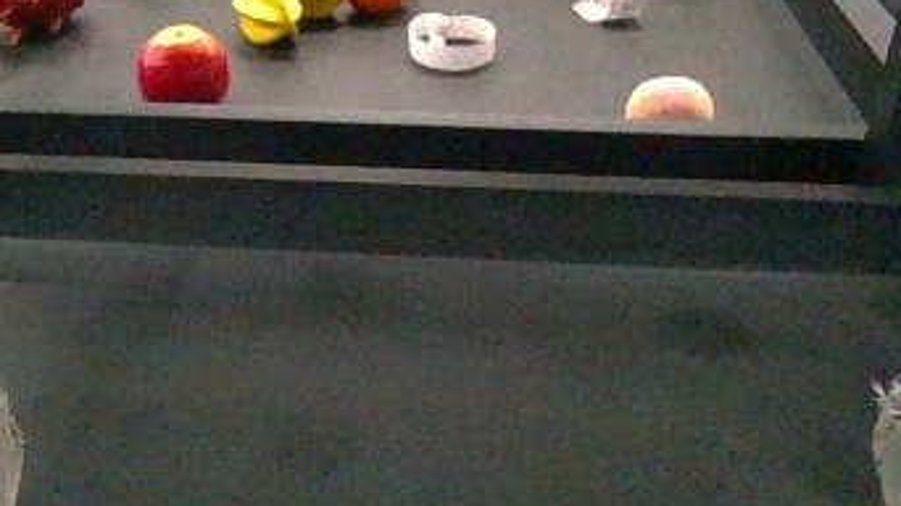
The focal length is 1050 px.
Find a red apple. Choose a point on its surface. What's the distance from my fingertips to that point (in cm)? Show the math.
Where the fingertips would meet: at (421, 404), depth ≈ 10.0 cm
Red apple: at (183, 61), depth ≈ 102.7 cm
Forward = object depth - fingertip depth = 102.7 - 10.0 = 92.7 cm
Right of the fingertips ≈ -16.0 cm
Down from the fingertips ≈ -12.6 cm
Distance = √(forward² + right² + down²) = √(92.7² + (-16.0)² + (-12.6)²) = 94.9 cm
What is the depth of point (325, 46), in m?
1.201
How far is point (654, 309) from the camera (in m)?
0.781
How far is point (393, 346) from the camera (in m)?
0.752
